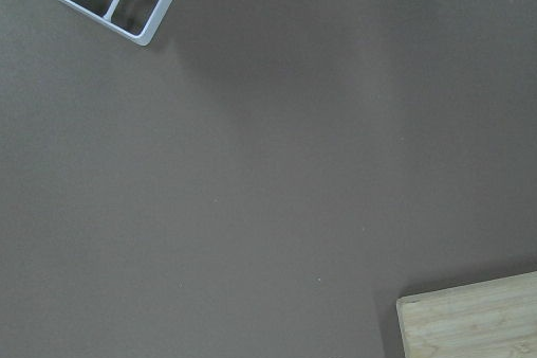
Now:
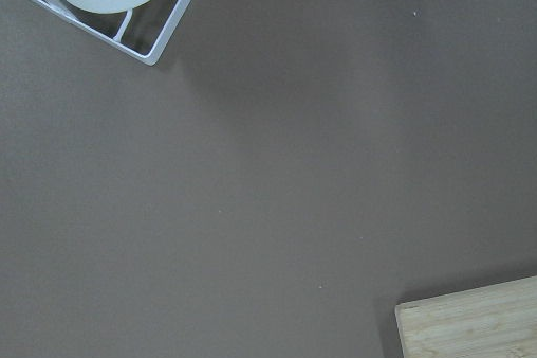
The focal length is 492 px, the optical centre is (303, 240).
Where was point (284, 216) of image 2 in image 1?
[283, 206]
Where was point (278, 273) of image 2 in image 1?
[276, 265]
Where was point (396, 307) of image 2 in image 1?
[398, 301]
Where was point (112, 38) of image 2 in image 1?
[102, 17]
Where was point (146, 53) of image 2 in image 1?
[138, 33]
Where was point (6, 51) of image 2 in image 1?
out of view
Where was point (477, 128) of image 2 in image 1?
[485, 115]
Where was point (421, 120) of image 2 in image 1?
[427, 105]
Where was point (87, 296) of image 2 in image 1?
[79, 286]
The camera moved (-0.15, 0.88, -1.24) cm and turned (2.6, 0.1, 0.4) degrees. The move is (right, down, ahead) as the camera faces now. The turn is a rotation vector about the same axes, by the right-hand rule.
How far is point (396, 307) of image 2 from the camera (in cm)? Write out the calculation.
Same point in image 1: (398, 301)
Lens distortion: small
Corrected for the turn = (398, 301) rotated by (-2.6, -0.1, -0.4) degrees = (398, 323)
Parallax in y = 323 - 307 = 16 px
Pixels from centre = 323 - 240 = 83 px
Depth = (focal length × move down - pixels from centre × move ahead) / parallax = (492 × 0.88 - 83 × (-1.24)) / 16 = (432.96 - (-102.92)) / 16 = 535.88 / 16 = 33.5 cm
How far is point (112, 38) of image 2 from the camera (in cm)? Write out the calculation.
Same point in image 1: (102, 17)
Lens distortion: small
Corrected for the turn = (102, 17) rotated by (-2.6, -0.1, -0.4) degrees = (103, 45)
Parallax in x = 103 - 112 = -9 px, too small to triangulate
Estimated depth ≈ 33.4 cm
